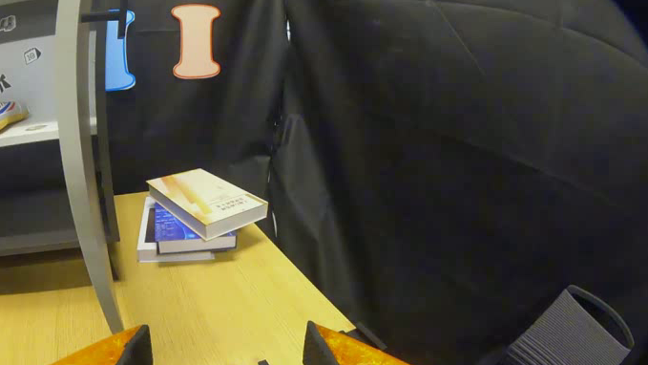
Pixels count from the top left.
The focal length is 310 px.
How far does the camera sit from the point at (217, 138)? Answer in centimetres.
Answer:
The estimated depth of the point at (217, 138) from the camera is 103.4 cm.
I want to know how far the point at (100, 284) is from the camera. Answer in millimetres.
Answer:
Along the camera's viewing axis, the point at (100, 284) is 191 mm out.
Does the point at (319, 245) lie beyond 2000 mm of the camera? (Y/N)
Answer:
N
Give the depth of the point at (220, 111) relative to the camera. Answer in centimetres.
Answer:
From the lens, the point at (220, 111) is about 101.3 cm away.
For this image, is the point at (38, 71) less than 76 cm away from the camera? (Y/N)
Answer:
Y
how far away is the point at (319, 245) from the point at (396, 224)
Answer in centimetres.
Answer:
The Euclidean distance from the point at (396, 224) to the point at (319, 245) measures 33.2 cm.
